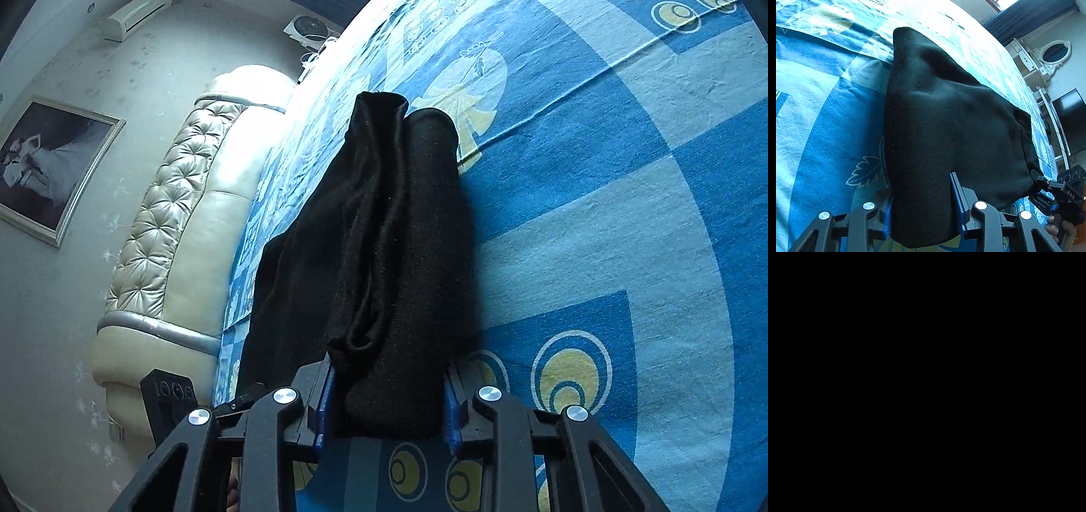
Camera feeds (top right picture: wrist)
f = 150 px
Pick the farther one: the smooth blue patterned cotton-like bedsheet at (801, 117) or pixel (886, 41).
=> Pixel (886, 41).
Tell me the distance from the viewpoint to pixel (847, 186).
=> 10.3 cm.
What's the depth to pixel (830, 86)?
=> 13.0 cm.
Say whether pixel (1045, 63) is located less than 120 cm from the camera that shot this. Write 1 for yes and 0 for no.
=> 0
